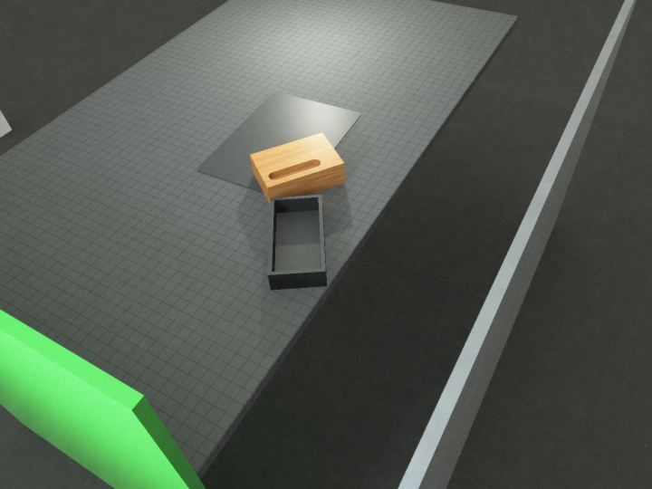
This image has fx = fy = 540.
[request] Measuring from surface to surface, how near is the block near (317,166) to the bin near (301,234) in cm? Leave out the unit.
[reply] 1.9
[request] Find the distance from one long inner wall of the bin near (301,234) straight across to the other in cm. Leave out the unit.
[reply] 9.4
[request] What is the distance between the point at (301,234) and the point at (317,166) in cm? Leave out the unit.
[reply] 18.2
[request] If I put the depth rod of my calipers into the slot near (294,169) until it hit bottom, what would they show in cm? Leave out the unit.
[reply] 1.8
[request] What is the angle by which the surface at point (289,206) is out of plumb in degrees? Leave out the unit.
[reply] 0
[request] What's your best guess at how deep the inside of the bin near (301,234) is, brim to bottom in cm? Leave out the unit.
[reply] 3.8
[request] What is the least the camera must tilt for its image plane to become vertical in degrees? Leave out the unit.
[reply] 48
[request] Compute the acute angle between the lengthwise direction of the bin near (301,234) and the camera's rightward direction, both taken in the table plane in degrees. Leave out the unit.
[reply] 88
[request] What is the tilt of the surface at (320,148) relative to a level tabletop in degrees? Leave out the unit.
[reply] 0
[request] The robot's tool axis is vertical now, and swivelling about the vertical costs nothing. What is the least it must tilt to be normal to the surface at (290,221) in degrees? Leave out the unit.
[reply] 0
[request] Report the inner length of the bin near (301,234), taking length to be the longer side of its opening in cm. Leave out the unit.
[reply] 19.6
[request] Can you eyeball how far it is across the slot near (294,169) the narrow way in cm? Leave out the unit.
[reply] 2.8
